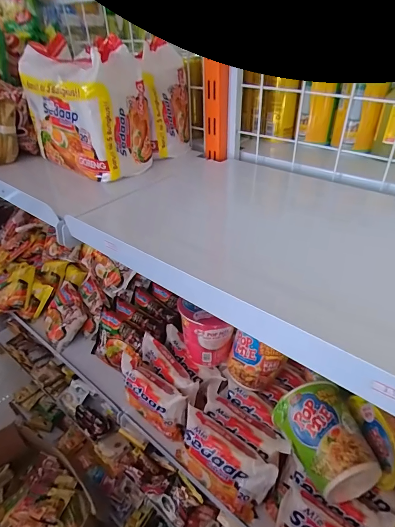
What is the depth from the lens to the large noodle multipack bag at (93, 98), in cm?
48.5
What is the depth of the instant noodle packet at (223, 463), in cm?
48.0
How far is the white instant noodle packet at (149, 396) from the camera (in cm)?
56.8
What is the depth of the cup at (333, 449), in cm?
42.8
